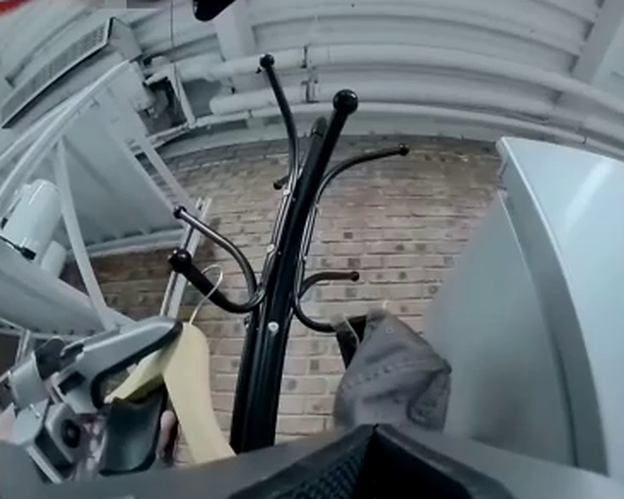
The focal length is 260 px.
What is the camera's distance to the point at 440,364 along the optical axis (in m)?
0.206

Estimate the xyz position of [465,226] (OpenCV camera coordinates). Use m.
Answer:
(0.605, -0.114, 0.927)

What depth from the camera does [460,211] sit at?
3.195ft

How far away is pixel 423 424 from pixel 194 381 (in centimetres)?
19.7

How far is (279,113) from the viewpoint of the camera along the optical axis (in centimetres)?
127.2

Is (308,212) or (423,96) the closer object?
(308,212)

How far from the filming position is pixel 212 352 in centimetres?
83.3

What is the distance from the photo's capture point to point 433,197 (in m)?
1.037

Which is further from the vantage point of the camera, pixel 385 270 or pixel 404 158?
pixel 404 158

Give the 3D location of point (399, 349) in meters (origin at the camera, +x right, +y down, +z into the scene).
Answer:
(0.076, 0.089, 0.209)

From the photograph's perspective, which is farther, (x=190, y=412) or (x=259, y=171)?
(x=259, y=171)

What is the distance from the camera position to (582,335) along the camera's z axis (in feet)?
0.393

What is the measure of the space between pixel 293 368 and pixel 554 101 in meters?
1.859

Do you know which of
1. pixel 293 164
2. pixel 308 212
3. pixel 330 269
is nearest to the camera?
pixel 308 212

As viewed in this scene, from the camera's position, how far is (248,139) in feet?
4.982

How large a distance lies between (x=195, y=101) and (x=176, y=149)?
30.9 centimetres

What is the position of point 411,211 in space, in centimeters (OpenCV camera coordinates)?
(39.5, -16.7, 101.1)

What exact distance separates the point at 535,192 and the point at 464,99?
3.914 ft

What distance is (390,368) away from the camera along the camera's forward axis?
200 millimetres

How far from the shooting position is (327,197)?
1.131 m

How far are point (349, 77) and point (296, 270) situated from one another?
46.83 inches

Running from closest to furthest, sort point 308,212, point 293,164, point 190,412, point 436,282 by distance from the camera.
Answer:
1. point 190,412
2. point 308,212
3. point 293,164
4. point 436,282

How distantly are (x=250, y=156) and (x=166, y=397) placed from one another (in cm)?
139.0
